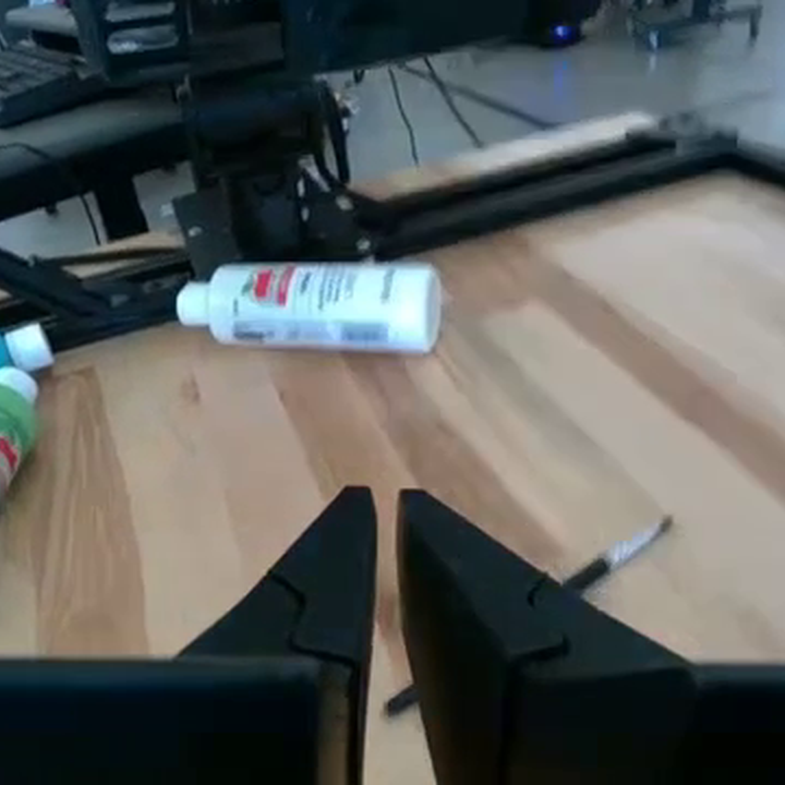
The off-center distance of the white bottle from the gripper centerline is 1.2 centimeters to the left.
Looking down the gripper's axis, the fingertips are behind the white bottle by 30.6 centimeters.
